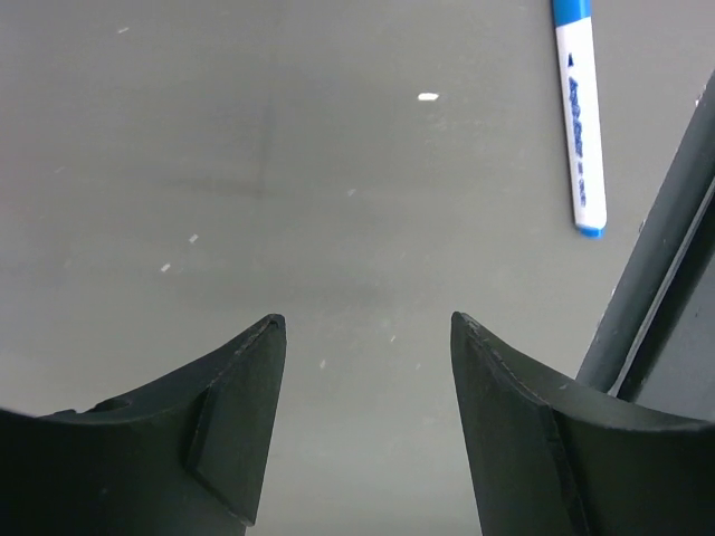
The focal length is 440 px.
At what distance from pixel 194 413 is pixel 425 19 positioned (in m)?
0.17

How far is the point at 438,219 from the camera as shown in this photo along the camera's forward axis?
205 mm

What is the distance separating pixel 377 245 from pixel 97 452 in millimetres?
166

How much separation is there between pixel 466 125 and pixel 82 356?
223 millimetres

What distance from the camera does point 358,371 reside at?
0.24 m

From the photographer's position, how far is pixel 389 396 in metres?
0.25

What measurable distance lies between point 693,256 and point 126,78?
0.28 metres

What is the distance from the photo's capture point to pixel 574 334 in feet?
0.77

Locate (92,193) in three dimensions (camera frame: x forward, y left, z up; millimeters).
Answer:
(193, 121, 33)

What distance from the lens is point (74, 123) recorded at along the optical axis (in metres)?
0.18

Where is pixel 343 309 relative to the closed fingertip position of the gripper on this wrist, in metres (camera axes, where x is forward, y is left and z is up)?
(0.073, 0.011, -0.002)

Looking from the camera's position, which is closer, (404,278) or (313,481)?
(404,278)

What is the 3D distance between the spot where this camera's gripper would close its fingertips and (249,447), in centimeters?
5.7

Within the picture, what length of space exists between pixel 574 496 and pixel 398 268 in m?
0.16

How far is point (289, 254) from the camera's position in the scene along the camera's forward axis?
0.21 metres

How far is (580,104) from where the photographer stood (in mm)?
178

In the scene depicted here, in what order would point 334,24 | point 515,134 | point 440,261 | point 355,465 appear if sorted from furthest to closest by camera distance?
point 355,465 > point 440,261 > point 515,134 > point 334,24

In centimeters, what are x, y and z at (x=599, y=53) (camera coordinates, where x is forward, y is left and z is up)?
(17.9, -9.8, 8.9)

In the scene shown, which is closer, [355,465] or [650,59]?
[650,59]

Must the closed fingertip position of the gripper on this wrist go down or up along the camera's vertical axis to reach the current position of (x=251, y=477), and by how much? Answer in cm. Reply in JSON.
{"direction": "down", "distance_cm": 3.4}

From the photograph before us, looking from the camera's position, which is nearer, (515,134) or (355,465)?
(515,134)

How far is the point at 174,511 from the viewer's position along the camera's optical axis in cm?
7.0

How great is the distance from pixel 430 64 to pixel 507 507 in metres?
0.16

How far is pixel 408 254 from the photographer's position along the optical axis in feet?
0.69

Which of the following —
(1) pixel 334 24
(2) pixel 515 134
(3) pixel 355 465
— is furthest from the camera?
(3) pixel 355 465

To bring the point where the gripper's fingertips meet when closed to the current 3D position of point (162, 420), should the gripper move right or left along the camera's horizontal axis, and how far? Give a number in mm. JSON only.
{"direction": "left", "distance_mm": 31}

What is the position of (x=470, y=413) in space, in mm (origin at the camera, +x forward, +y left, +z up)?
(119, -30, -40)
